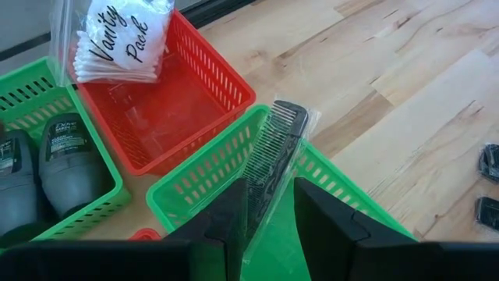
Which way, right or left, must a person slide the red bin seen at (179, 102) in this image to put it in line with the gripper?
Right.

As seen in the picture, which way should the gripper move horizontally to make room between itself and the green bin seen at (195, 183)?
Right.

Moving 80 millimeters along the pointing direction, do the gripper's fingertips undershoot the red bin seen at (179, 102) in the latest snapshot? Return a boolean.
True

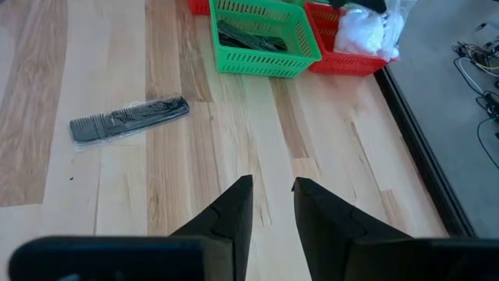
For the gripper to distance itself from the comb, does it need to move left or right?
Right.

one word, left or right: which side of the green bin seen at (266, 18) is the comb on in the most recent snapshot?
Left.

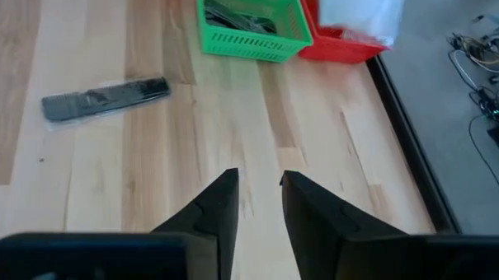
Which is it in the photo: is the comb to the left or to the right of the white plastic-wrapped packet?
Left.

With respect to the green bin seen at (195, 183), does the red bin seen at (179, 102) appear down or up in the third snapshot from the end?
Up.

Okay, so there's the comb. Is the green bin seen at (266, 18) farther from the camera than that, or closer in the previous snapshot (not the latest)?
Farther.

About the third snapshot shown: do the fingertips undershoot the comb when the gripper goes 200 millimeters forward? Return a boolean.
False

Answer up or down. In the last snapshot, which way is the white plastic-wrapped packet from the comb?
Up.

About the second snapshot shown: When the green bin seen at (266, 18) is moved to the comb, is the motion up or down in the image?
Down.

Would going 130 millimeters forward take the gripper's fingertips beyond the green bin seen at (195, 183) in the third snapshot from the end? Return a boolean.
True

